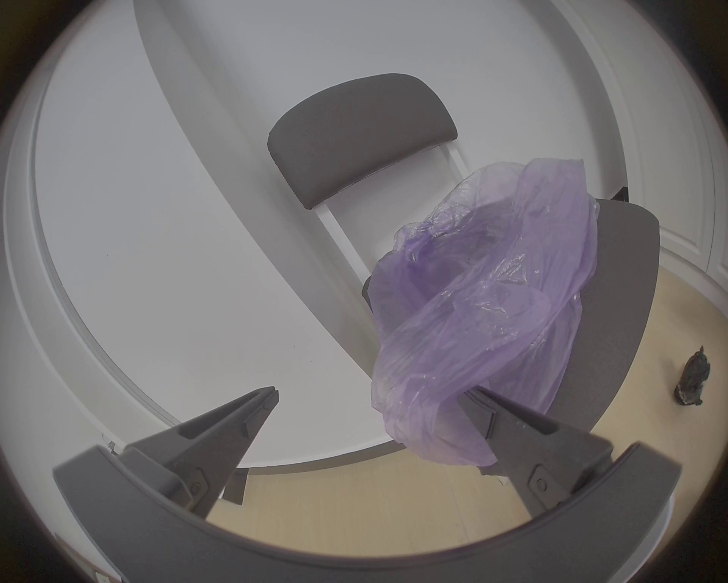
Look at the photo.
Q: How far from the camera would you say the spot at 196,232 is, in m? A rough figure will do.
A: 0.19 metres
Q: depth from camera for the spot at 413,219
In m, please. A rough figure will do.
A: 0.49 metres
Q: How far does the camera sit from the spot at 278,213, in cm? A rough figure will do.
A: 32 centimetres
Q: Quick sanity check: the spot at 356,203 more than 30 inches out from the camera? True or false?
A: False
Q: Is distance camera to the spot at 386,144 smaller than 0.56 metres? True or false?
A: True
